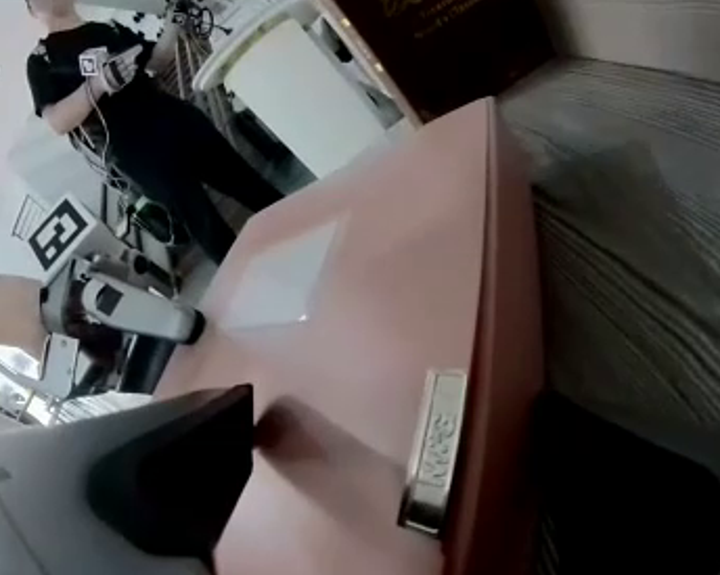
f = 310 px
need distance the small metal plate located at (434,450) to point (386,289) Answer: ~56mm
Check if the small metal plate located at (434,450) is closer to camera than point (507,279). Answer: yes
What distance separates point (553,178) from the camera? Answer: I'd say 163mm.
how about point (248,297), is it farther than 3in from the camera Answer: yes
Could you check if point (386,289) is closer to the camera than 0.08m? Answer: no
